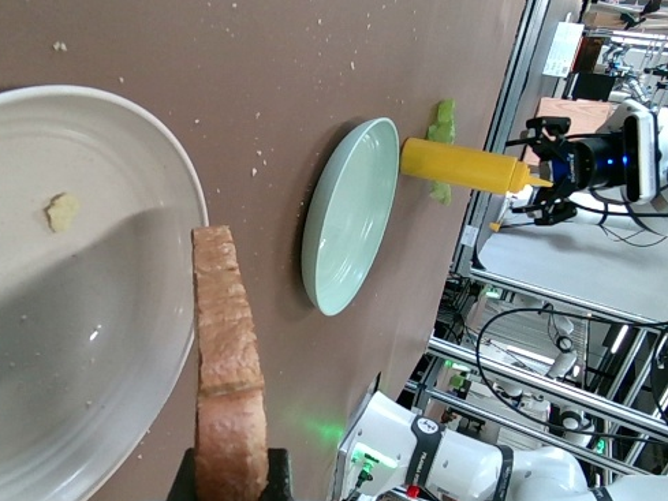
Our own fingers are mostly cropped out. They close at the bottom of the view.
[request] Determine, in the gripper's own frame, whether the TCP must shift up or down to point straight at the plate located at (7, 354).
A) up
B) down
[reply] A) up
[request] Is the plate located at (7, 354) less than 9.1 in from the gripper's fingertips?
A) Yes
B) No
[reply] A) Yes
